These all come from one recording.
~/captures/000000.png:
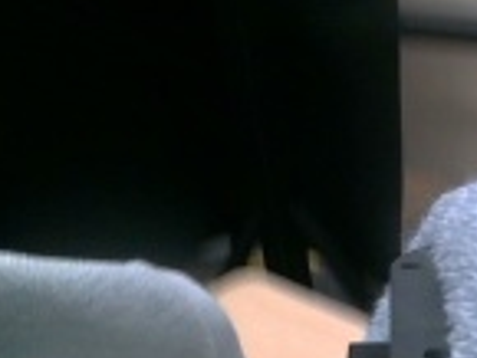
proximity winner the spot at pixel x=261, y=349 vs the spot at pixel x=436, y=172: the spot at pixel x=261, y=349
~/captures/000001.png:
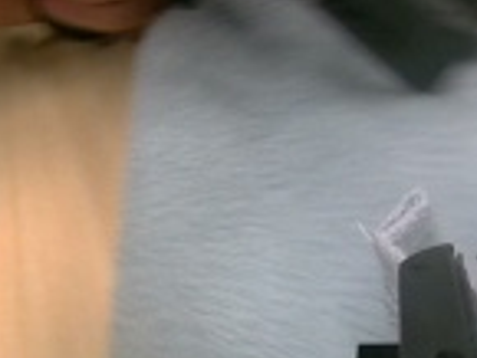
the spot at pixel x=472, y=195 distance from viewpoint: 0.17 metres
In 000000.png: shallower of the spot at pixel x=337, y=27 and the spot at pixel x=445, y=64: the spot at pixel x=337, y=27
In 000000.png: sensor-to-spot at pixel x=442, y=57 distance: 1.62 metres
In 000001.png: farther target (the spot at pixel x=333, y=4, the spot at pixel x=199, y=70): the spot at pixel x=199, y=70
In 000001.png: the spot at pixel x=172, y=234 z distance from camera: 0.21 metres
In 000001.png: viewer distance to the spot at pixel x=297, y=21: 0.25 metres
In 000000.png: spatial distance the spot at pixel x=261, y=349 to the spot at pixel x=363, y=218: 0.84 metres
